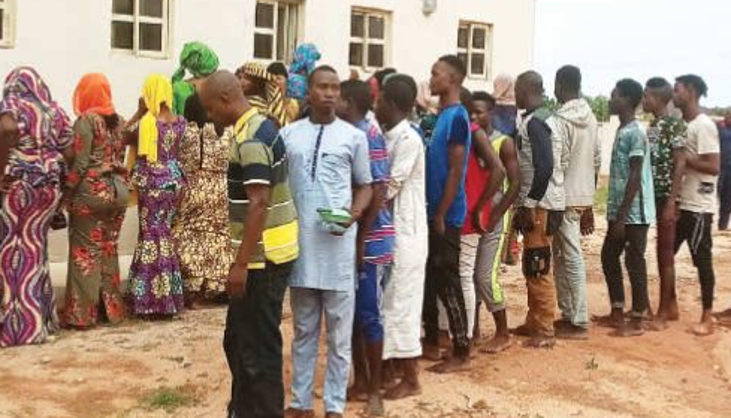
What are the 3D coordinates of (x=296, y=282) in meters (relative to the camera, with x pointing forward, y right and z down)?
(5.55, -0.33, 0.36)

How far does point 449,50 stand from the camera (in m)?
13.7

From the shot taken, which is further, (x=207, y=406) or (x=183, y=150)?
(x=183, y=150)

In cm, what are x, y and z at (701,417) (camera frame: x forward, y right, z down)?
(639, 187, 116)

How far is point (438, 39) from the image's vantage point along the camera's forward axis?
1354 cm

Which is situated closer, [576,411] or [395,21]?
[576,411]

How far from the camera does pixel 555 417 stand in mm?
6135

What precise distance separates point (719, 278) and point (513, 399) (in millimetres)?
5621

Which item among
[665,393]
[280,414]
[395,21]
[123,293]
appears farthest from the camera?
[395,21]

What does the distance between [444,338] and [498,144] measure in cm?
131

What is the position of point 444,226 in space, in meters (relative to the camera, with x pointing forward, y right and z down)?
(6.54, 0.45, 0.10)

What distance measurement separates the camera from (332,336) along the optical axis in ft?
18.7

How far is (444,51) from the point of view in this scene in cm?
1368

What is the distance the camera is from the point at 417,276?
622 centimetres

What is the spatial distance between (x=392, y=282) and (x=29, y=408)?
2015 millimetres

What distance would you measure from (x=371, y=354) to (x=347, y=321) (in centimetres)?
35

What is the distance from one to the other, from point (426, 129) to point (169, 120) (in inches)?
76.2

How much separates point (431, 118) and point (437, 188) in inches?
40.4

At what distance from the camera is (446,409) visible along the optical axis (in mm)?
6123

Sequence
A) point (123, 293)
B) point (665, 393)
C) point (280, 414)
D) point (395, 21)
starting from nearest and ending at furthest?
point (280, 414), point (665, 393), point (123, 293), point (395, 21)

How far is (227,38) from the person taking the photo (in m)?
11.2

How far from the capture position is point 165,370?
686 centimetres

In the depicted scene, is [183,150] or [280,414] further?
[183,150]
